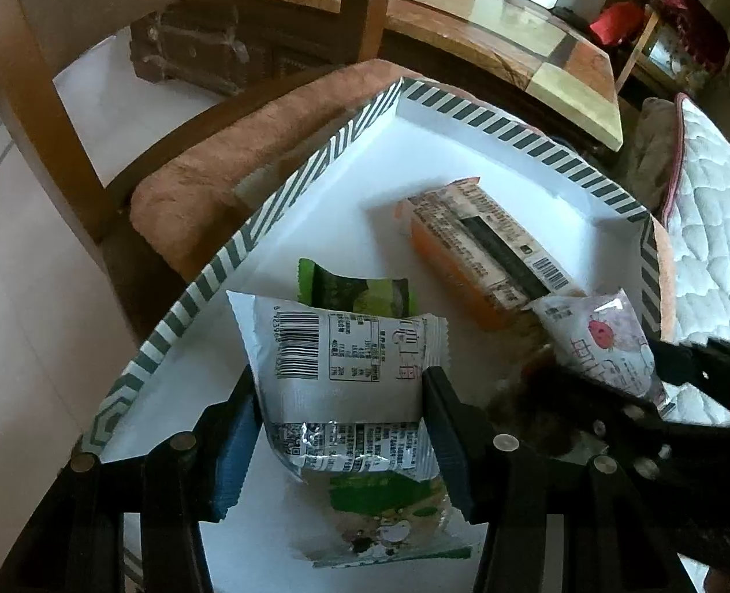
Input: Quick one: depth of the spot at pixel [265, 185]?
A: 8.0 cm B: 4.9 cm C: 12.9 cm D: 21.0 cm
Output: D
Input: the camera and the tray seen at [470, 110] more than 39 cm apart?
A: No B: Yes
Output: A
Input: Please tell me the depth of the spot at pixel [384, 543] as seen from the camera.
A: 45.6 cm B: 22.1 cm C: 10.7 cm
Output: C
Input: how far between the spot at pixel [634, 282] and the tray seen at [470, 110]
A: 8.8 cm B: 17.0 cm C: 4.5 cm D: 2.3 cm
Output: B
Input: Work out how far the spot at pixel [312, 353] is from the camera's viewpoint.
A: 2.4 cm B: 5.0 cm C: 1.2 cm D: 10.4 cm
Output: D
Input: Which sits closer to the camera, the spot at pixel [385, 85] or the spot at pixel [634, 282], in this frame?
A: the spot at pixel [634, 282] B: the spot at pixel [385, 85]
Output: A
